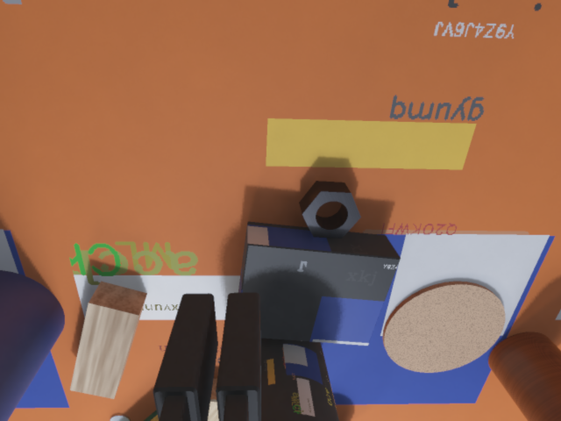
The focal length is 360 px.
Q1. Which has the lower depth value, the coaster at pixel (443, 326) or the nut at pixel (333, 222)?
A1. nut

Q2. Which is farther from the spot the photo was taken from, the point at (56, 228) or the cylinder at pixel (548, 381)?
A2. cylinder at pixel (548, 381)

Q3. Distance of the can at pixel (295, 381) from the lens? I need it in meters. A rough figure will do. Leave out the unit.
A3. 0.23

Q4. So is the box at pixel (316, 282) further from the camera than 0.1 metres, would you say?
A4. yep

Q5. The box at pixel (316, 282) and the point at (145, 33): distance? I need it in meters. A rough figure will do. Leave out the unit.
A5. 0.17

Q6. Along the viewing direction, how far away is the block at pixel (107, 339)? I need it in meters. A rough figure will do. Leave out the unit.
A6. 0.25

Q7. How far does the point at (355, 387) lie from the point of view of this shot? I need it in meters. A rough figure will do. Leave out the unit.
A7. 0.33

Q8. What's the distance between the block at pixel (107, 339) and the can at pixel (295, 381)? I need it in meters. A rough figure will do. Leave out the unit.
A8. 0.14

